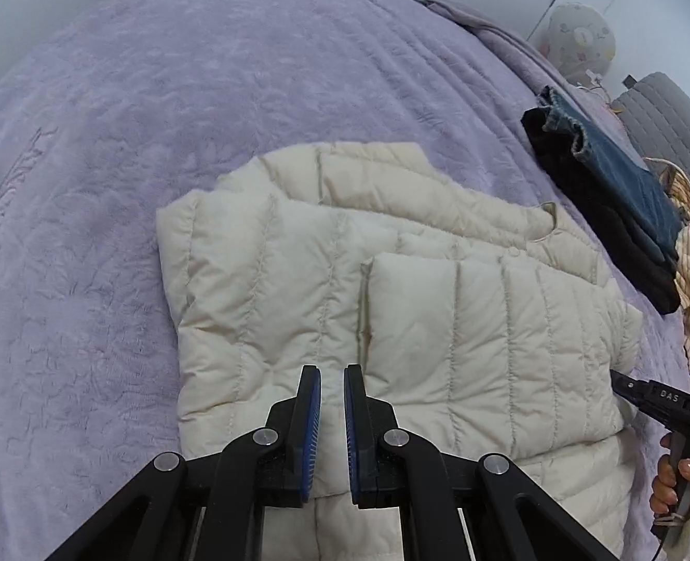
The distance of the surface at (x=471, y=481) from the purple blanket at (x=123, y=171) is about 257 millimeters.
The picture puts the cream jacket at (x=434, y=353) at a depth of 162 millimeters.
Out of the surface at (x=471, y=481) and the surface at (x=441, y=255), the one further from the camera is the surface at (x=441, y=255).
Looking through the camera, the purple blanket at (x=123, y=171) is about 181 millimeters away.
